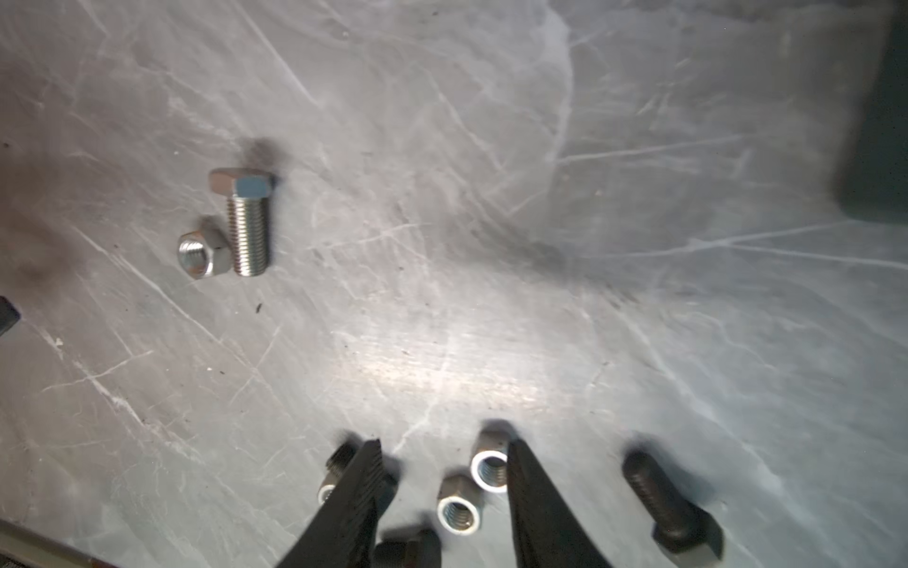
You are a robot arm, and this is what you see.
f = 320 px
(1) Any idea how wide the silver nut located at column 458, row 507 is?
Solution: The silver nut located at column 458, row 507 is approximately 0.023 metres in width.
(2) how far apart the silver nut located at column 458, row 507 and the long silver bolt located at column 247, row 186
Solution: The real-world distance between the silver nut located at column 458, row 507 and the long silver bolt located at column 247, row 186 is approximately 0.187 metres.
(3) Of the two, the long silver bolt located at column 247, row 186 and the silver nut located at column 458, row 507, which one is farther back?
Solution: Between the long silver bolt located at column 247, row 186 and the silver nut located at column 458, row 507, the more distant from the lens is the silver nut.
